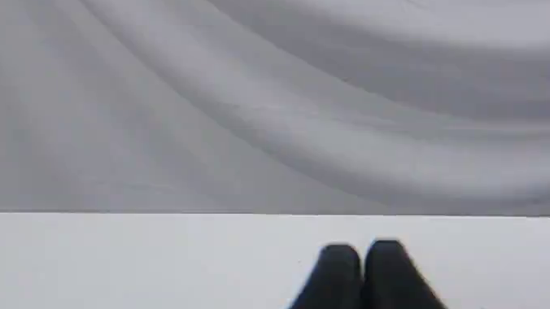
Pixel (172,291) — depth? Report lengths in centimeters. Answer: About 59 centimeters from the camera.
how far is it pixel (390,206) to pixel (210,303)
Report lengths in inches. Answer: Estimated: 33 inches.
